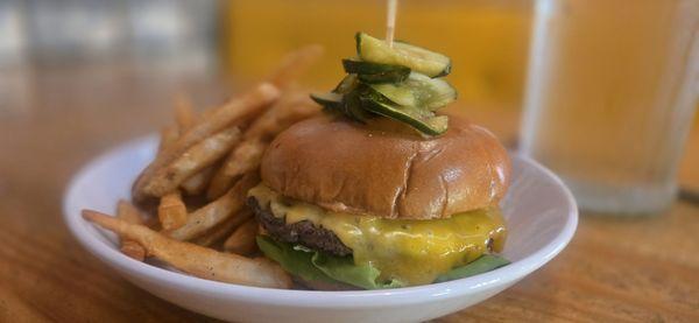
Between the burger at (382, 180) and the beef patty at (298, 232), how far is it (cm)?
roughly 4.3 cm
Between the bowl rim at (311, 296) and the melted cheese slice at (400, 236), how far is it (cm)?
roughly 5.7 cm
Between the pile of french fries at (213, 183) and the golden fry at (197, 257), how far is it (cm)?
roughly 7.2 cm
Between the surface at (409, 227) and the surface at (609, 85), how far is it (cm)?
roughly 22.2 cm
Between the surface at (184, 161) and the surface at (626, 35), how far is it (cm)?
roughly 26.7 cm
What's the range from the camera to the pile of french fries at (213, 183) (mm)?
495 mm.
